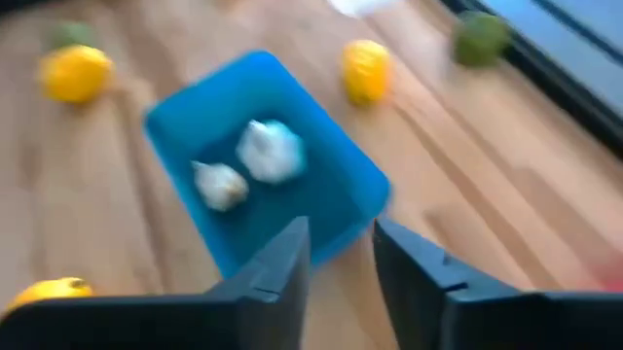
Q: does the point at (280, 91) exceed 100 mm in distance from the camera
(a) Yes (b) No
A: (a) Yes
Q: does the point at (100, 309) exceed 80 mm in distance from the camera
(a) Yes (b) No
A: (b) No
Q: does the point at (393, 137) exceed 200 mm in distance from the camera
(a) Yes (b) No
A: (a) Yes
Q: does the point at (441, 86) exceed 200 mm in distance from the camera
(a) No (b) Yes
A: (b) Yes
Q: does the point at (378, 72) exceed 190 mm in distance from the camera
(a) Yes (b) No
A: (a) Yes
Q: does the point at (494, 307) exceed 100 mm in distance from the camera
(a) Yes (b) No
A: (b) No
